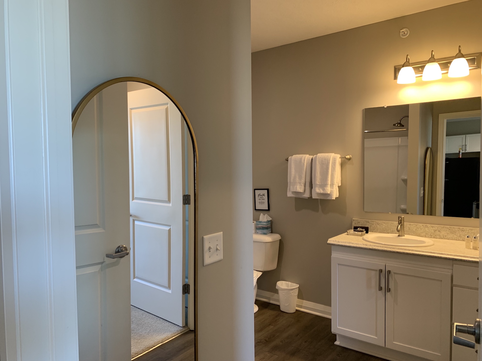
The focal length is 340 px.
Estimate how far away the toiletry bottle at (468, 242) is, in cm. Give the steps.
Opposite edges: (468, 235), (468, 248)
Actual size ~ 9.6 cm
Size in the image = 248 - 235 = 13 px
Distance = focal length * actual size / size in the image = 340 * 9.6 / 13 = 251.1 cm
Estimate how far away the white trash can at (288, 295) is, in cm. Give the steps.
Opposite edges: (287, 281), (287, 312)
Actual size ~ 30.7 cm
Size in the image = 312 - 281 = 31 px
Distance = focal length * actual size / size in the image = 340 * 30.7 / 31 = 336.7 cm
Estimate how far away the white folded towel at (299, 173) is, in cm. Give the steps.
Opposite edges: (300, 154), (299, 197)
Actual size ~ 40.0 cm
Size in the image = sqrt((300 - 299)**2 + (197 - 154)**2) = 43 px
Distance = focal length * actual size / size in the image = 340 * 40.0 / 43 = 316.3 cm
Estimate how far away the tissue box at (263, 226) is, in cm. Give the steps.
Opposite edges: (255, 227), (271, 227)
Actual size ~ 16.1 cm
Size in the image = 271 - 255 = 16 px
Distance = focal length * actual size / size in the image = 340 * 16.1 / 16 = 342.1 cm
